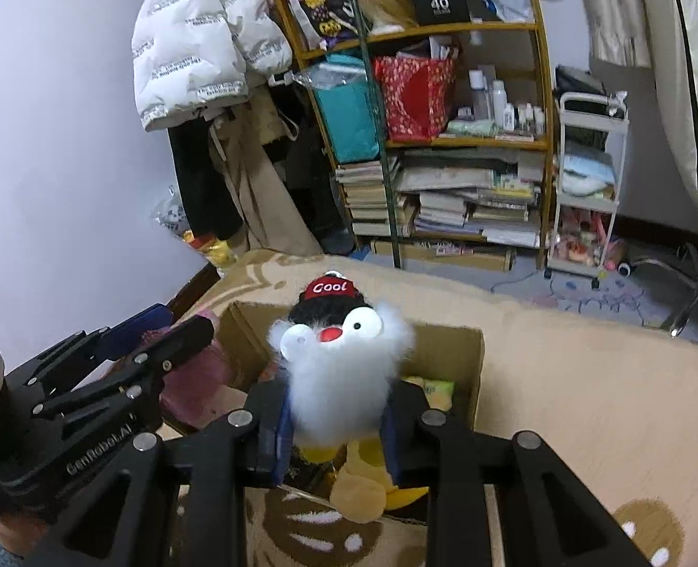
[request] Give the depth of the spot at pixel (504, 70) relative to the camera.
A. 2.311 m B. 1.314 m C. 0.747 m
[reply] C.
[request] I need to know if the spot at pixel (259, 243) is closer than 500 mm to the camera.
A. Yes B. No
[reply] B.
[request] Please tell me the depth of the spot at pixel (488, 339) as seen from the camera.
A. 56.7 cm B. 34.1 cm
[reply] B.
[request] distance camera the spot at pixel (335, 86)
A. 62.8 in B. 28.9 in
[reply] B.
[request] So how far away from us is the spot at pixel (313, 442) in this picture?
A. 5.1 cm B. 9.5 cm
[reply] B.
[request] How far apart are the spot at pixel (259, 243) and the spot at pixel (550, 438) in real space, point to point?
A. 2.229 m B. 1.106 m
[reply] B.
